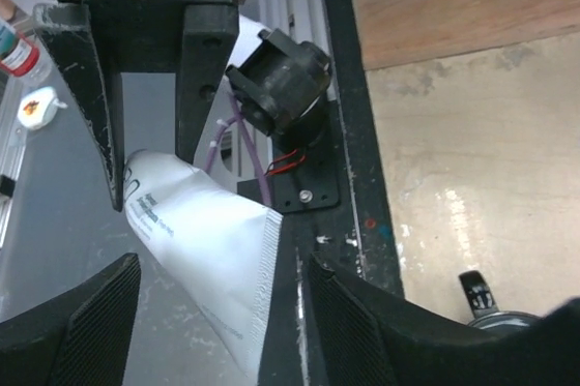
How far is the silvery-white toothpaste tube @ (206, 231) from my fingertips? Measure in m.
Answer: 0.014 m
